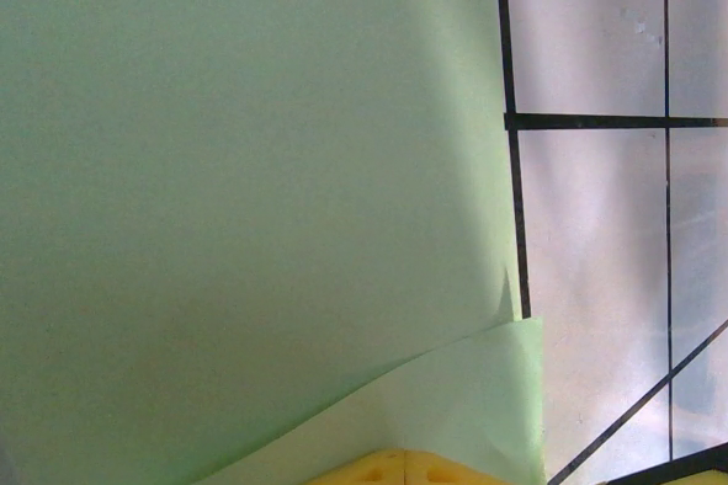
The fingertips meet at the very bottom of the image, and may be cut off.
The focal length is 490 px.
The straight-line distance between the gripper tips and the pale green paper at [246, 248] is 5.2 centimeters.
